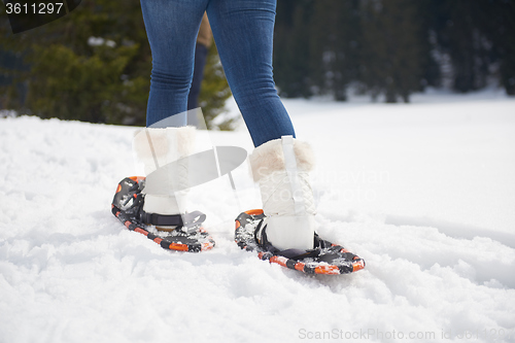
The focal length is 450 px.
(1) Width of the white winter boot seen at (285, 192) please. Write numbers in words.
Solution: Twelve centimetres.
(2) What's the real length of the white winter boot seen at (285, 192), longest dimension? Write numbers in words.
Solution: Twenty-eight centimetres.
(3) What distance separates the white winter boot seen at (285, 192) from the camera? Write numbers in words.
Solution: One hundred twelve centimetres.
